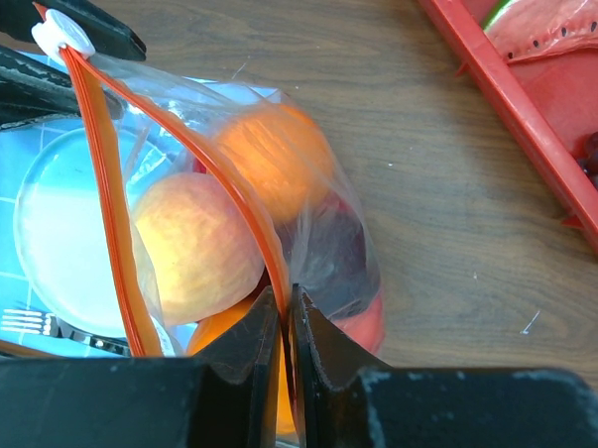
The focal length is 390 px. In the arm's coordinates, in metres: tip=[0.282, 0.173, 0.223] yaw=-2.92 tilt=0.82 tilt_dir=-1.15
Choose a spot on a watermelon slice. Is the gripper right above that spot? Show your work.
Watermelon slice: pixel (526, 30)
Where the gripper would land: (284, 290)
Offset right in the image ≈ 0.139 m
Offset up in the image ≈ 0.162 m
Image right, in the arm's axes = (cos(yaw), sin(yaw)) = (cos(-2.92), sin(-2.92)) = (-0.976, -0.220)
Image up, in the arm's axes = (-sin(yaw), cos(yaw)) = (0.220, -0.976)
Move = offset right · image right + offset up · image up = 0.139 · (-0.976, -0.220) + 0.162 · (0.220, -0.976) = (-0.100, -0.189) m
Target = tip + move = (0.282, 0.173) + (-0.100, -0.189) = (0.182, -0.016) m
Distance to move = √((-0.100)² + (-0.189)²) = 0.214 m
Lined up (within 0.02 m)? 0.214 ≥ 0.02, so no
